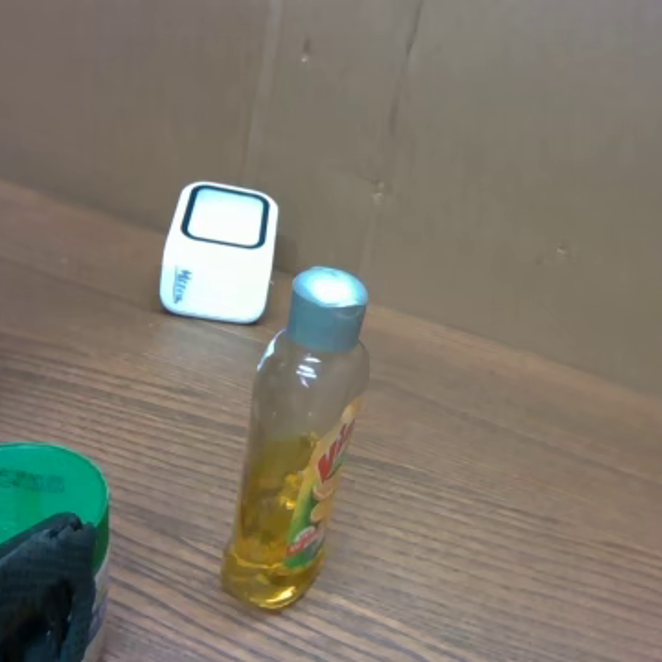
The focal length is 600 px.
* **the yellow bottle at (313, 366) offset from gripper (L/R):** left by 39 mm
* **the yellow bottle at (313, 366) depth (from camera):** 240 mm
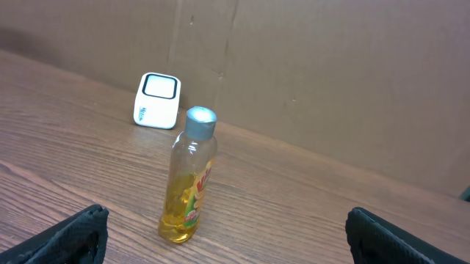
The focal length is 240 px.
* **the yellow bottle at (194, 146) offset from gripper (L/R):** left by 39 mm
* **the yellow bottle at (194, 146) depth (from camera):** 240 mm
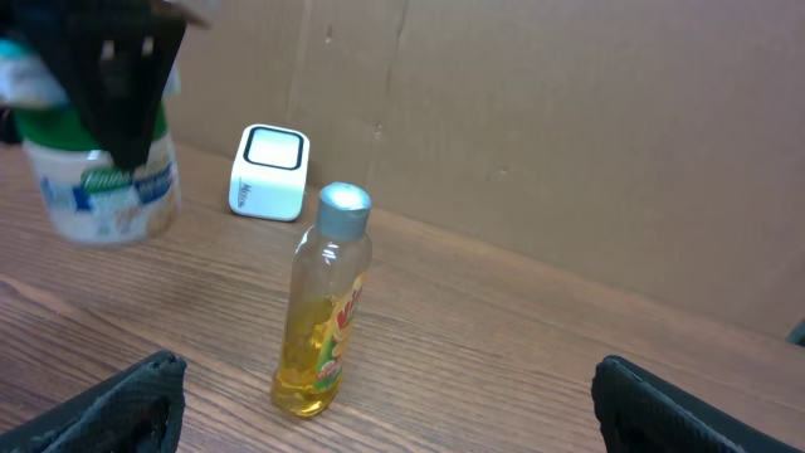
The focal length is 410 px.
* **the yellow bottle at (333, 251) offset from gripper (L/R):** left by 39 mm
* **the yellow bottle at (333, 251) depth (from camera):** 240 mm
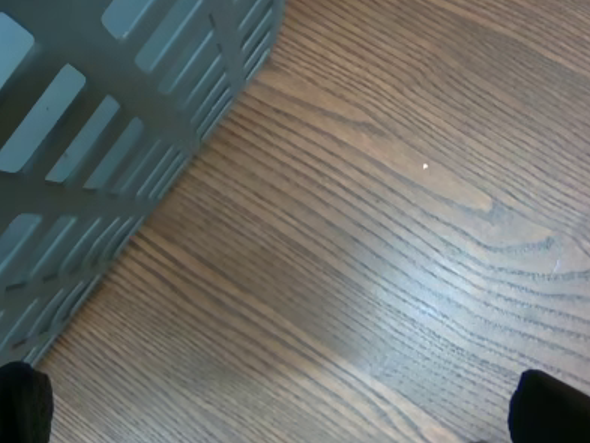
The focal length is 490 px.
* **the grey slatted basket at (21, 75) offset from gripper (L/R):** left by 53 mm
* **the grey slatted basket at (21, 75) depth (from camera):** 102 mm
